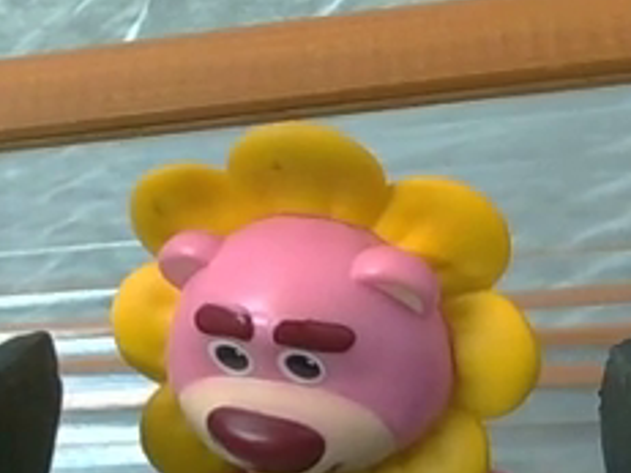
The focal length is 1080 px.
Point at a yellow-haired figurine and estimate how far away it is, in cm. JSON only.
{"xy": [323, 332], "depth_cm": 12.3}
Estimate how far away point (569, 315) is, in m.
0.344
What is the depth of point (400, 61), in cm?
20.3
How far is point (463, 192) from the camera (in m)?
0.136
